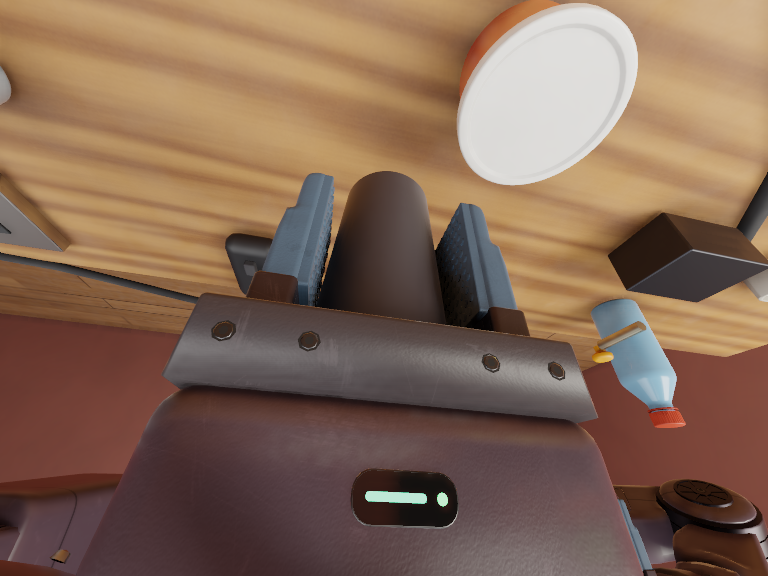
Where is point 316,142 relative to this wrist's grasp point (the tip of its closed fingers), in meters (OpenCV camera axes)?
(-0.058, -0.092, 0.109)

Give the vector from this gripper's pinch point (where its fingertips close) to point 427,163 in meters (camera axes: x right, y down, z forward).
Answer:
(0.036, -0.080, 0.120)

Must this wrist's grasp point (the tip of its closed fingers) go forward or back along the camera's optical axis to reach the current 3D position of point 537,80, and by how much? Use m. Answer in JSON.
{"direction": "forward", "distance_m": 0.018}

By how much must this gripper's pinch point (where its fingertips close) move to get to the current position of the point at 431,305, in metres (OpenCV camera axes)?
(0.013, 0.035, -0.034)

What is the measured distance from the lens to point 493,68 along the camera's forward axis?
0.465 feet

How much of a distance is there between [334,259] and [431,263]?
0.037 m

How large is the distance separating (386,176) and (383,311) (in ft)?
0.245

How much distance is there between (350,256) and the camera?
103 mm

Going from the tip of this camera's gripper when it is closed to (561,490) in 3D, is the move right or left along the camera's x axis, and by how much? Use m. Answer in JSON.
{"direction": "right", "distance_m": 0.032}

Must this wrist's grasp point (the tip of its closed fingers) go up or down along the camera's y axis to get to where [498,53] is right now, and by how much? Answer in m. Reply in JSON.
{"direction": "up", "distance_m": 0.084}

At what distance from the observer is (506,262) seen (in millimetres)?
350

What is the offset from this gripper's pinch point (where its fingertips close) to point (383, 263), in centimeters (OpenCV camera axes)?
(-0.2, 2.0, -3.1)

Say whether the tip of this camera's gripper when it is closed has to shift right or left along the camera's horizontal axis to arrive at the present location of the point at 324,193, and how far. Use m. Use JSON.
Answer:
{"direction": "left", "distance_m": 0.024}

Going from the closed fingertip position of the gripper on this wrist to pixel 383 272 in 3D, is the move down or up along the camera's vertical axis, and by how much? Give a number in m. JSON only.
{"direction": "down", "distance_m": 0.024}

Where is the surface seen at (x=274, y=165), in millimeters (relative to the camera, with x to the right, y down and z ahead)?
(-98, -110, 256)

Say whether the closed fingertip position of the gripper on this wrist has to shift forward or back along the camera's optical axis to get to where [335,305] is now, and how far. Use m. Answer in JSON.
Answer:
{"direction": "back", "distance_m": 0.038}

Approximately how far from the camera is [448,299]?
0.365 ft

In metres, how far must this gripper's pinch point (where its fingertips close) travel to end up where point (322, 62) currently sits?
0.146

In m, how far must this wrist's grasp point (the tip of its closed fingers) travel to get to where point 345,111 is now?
0.141
